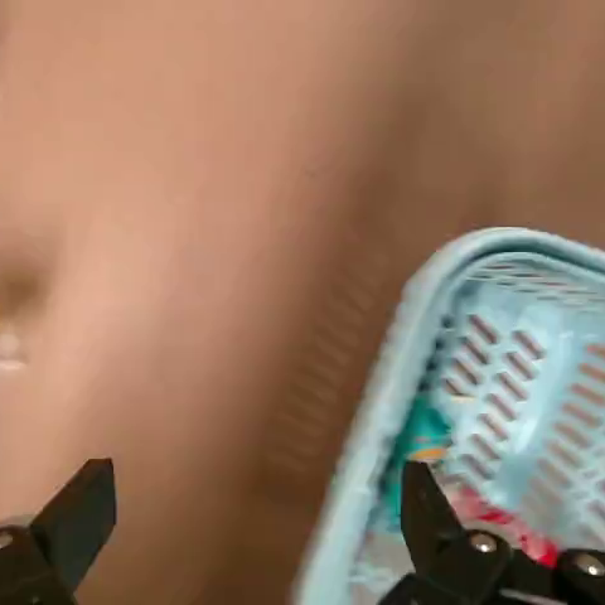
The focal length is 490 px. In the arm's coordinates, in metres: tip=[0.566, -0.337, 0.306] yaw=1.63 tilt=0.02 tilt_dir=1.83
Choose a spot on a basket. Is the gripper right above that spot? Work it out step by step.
Basket: pixel (541, 340)
Where the gripper would land: (277, 323)
Error right in the picture: about 0.242 m
Error up in the picture: about -0.013 m
Picture right, in the arm's axes = (cos(yaw), sin(yaw)) = (cos(1.63), sin(1.63)) = (-0.059, 0.998)
Picture up, in the arm's axes = (-sin(yaw), cos(yaw)) = (-0.998, -0.059)
Move = error right * picture right + error up * picture up = 0.242 * (-0.059, 0.998) + (-0.013) * (-0.998, -0.059) = (-0.001, 0.242) m
New position = tip + move = (0.566, -0.337) + (-0.001, 0.242) = (0.565, -0.095) m
Length of the move = sqrt((-0.001)^2 + 0.242^2) = 0.242 m
Lined up (within 0.02 m)? 0.242 >= 0.02, so no
